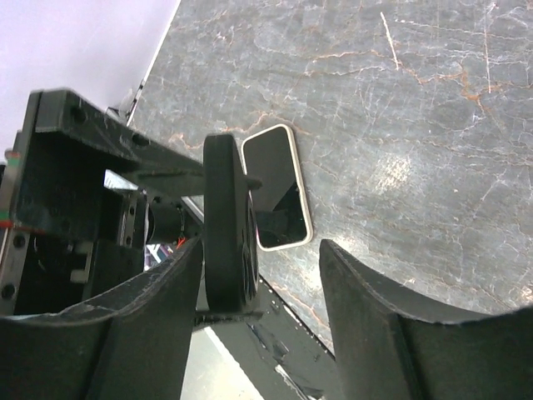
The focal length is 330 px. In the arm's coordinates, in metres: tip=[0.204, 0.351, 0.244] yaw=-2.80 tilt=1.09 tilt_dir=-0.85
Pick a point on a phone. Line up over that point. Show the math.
Phone: pixel (271, 162)
Where the gripper would land: (260, 246)
Error right in the picture ~ -0.137 m (measured parallel to the ground, though from here the point appears right of the landing spot)
Error up in the picture ~ 0.096 m
Picture right, in the arm's axes = (cos(yaw), sin(yaw)) = (cos(-2.80), sin(-2.80)) = (-0.942, -0.335)
Picture up, in the arm's axes = (-sin(yaw), cos(yaw)) = (0.335, -0.942)
Move = error right * picture right + error up * picture up = -0.137 * (-0.942, -0.335) + 0.096 * (0.335, -0.942) = (0.161, -0.045) m
Target = tip + move = (0.204, 0.351) + (0.161, -0.045) = (0.365, 0.306) m
Length of the move = sqrt(0.161**2 + (-0.045)**2) = 0.167 m
Lined up before moving (within 0.02 m)? 0.167 >= 0.02, so no
